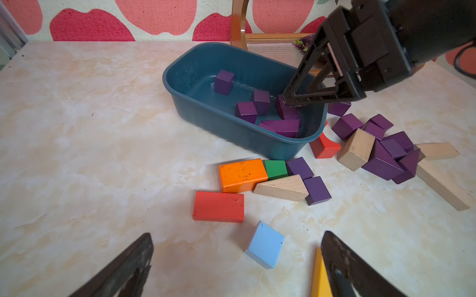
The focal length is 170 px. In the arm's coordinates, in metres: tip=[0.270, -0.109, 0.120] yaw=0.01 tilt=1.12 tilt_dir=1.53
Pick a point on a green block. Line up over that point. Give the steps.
Green block: at (275, 166)
Where the gripper would land: (225, 258)
Error right in the image ~ 0.067 m
Error up in the image ~ 0.103 m
Image right, in the arm's axes = (cos(yaw), sin(yaw)) = (cos(0.01), sin(0.01)) = (1.000, 0.010)
Image up, in the arm's axes = (-sin(yaw), cos(yaw)) = (-0.010, 1.000)
Move = error right * image right + error up * image up = 0.067 * (1.000, 0.010) + 0.103 * (-0.010, 1.000) = (0.066, 0.104) m
New position = tip + move = (0.270, -0.109) + (0.066, 0.104) = (0.336, -0.005) m
Length of the move = sqrt(0.066**2 + 0.104**2) = 0.123 m
Already lined up (within 0.02 m)? 0.123 >= 0.02, so no
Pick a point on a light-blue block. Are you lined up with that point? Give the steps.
Light-blue block: at (265, 244)
Where the gripper would land: (225, 258)
Error right in the image ~ 0.039 m
Error up in the image ~ 0.010 m
Image right, in the arm's axes = (cos(yaw), sin(yaw)) = (cos(0.01), sin(0.01)) = (1.000, 0.010)
Image up, in the arm's axes = (-sin(yaw), cos(yaw)) = (-0.010, 1.000)
Move = error right * image right + error up * image up = 0.039 * (1.000, 0.010) + 0.010 * (-0.010, 1.000) = (0.039, 0.010) m
New position = tip + move = (0.270, -0.109) + (0.039, 0.010) = (0.309, -0.099) m
Length of the move = sqrt(0.039**2 + 0.010**2) = 0.040 m
Lined up (within 0.02 m)? 0.040 >= 0.02, so no
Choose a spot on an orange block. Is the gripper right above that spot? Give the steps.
Orange block: at (240, 174)
Where the gripper would land: (225, 258)
Error right in the image ~ 0.015 m
Error up in the image ~ 0.081 m
Image right, in the arm's axes = (cos(yaw), sin(yaw)) = (cos(0.01), sin(0.01)) = (1.000, 0.010)
Image up, in the arm's axes = (-sin(yaw), cos(yaw)) = (-0.010, 1.000)
Move = error right * image right + error up * image up = 0.015 * (1.000, 0.010) + 0.081 * (-0.010, 1.000) = (0.014, 0.081) m
New position = tip + move = (0.270, -0.109) + (0.014, 0.081) = (0.284, -0.028) m
Length of the move = sqrt(0.014**2 + 0.081**2) = 0.082 m
Lined up (within 0.02 m)? 0.082 >= 0.02, so no
